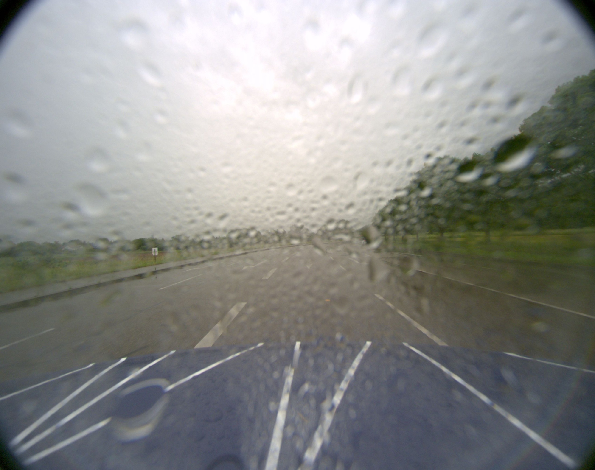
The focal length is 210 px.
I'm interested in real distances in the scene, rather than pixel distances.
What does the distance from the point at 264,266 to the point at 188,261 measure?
25.7 feet

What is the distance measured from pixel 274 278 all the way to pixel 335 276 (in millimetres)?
2560

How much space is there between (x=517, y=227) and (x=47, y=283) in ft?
361

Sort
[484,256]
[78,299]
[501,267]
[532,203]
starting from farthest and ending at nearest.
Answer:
[532,203]
[484,256]
[501,267]
[78,299]

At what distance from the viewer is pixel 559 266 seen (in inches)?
378

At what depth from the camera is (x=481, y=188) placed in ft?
63.7

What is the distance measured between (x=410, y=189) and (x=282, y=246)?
26794 mm

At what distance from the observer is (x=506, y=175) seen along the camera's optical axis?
1548 cm

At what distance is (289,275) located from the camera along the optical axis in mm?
9371

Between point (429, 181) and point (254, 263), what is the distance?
28.8m

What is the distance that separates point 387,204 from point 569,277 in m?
54.0

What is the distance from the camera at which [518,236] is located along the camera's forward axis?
1529 inches

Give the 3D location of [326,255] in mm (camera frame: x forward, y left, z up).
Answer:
(18454, -2480, -1645)

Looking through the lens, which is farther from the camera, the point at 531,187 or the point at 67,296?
the point at 531,187

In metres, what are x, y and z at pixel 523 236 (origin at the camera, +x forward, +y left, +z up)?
(38.10, -41.08, 0.21)

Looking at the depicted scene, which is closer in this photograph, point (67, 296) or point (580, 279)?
point (67, 296)

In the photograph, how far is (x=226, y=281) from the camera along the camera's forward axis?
8.54 meters

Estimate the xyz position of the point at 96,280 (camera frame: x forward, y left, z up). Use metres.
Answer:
(10.01, 9.70, -2.05)

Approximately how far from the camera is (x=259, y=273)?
10.4 m

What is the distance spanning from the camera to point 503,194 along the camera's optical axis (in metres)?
19.2

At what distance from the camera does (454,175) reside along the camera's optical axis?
23941mm

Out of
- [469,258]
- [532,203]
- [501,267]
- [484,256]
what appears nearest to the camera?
[501,267]

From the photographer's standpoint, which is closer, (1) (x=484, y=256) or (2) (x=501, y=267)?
(2) (x=501, y=267)
